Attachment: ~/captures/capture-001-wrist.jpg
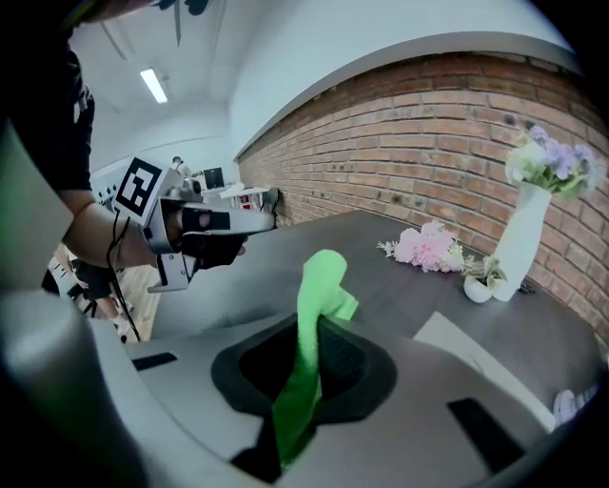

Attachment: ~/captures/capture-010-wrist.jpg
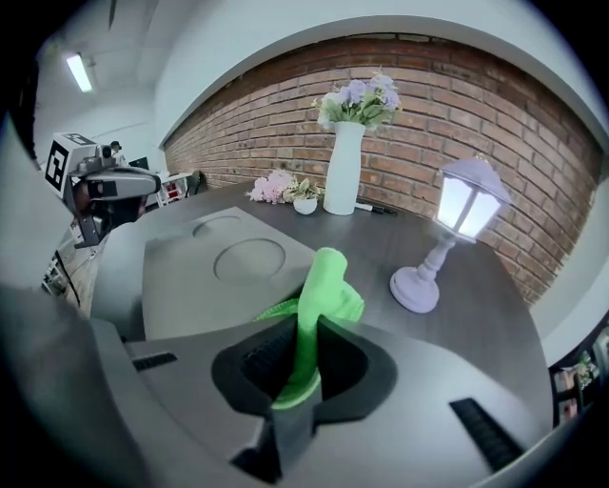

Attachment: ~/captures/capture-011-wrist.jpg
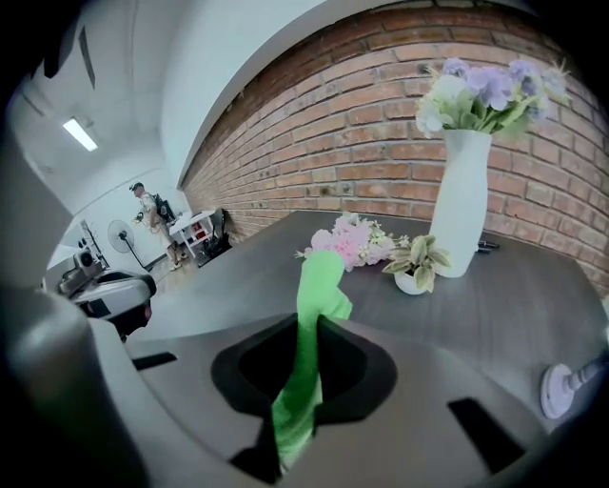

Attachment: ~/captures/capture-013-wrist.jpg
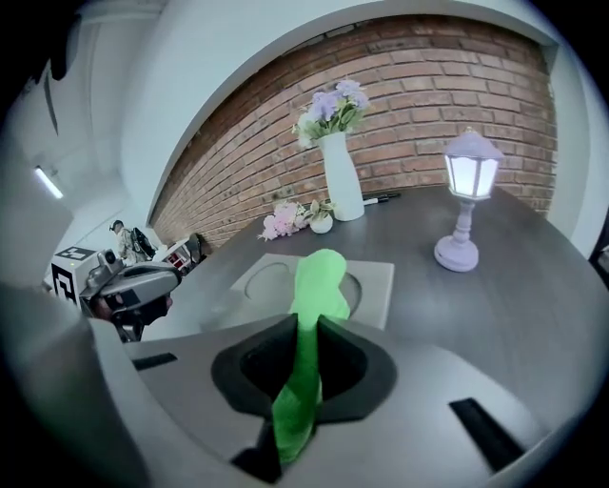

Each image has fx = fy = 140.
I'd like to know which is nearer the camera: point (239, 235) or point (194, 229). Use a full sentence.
Checking point (239, 235) against point (194, 229), the one with less depth is point (239, 235).
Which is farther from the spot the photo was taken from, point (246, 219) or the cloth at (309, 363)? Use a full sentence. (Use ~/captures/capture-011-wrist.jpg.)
As for point (246, 219) and the cloth at (309, 363), the farther away is point (246, 219).
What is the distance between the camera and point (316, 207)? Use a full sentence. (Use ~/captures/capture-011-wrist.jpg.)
Relative to the camera, point (316, 207) sits at a depth of 62.7 cm.
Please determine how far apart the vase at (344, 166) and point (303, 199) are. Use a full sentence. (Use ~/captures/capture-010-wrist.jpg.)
A straight line from the vase at (344, 166) to point (303, 199) would be 13.2 cm long.
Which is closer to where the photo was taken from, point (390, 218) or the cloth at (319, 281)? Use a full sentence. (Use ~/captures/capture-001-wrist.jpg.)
Between point (390, 218) and the cloth at (319, 281), the one that comes first in depth is the cloth at (319, 281).
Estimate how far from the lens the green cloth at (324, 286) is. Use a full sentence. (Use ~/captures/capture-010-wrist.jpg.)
Along the camera's viewing axis, the green cloth at (324, 286) is 11.0 cm out.
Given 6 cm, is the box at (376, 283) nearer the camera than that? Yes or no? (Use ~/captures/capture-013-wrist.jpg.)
no
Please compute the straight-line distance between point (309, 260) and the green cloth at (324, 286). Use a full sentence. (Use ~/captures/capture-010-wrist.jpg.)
The distance separating point (309, 260) and the green cloth at (324, 286) is roughly 4.6 cm.
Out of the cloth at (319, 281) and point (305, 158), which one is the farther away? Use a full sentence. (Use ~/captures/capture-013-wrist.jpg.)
Of the cloth at (319, 281) and point (305, 158), the more remote from the camera is point (305, 158).
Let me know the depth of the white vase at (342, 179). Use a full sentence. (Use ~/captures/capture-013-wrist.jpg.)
In camera coordinates, the white vase at (342, 179) has a depth of 35.7 cm.
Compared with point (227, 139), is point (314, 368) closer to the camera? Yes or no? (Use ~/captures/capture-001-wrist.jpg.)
yes
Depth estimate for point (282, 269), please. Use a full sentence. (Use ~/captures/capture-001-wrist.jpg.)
Seen from the camera, point (282, 269) lies at a depth of 29.6 cm.
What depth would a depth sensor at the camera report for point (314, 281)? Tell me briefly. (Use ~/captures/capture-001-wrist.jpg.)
Point (314, 281) lies at roughly 11.2 cm from the camera.
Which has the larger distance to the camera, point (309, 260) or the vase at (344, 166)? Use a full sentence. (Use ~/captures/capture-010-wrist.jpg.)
Comparing point (309, 260) with the vase at (344, 166), the object at greater depth is the vase at (344, 166).
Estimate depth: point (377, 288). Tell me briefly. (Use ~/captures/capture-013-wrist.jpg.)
The z-distance from the camera to point (377, 288) is 13.9 cm.
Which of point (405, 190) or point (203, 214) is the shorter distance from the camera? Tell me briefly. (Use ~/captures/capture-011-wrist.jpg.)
Depth-wise, of point (405, 190) and point (203, 214), the nearer is point (405, 190).
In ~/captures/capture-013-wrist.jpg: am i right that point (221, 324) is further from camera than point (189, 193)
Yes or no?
no
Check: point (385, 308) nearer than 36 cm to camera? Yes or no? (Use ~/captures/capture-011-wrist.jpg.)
yes
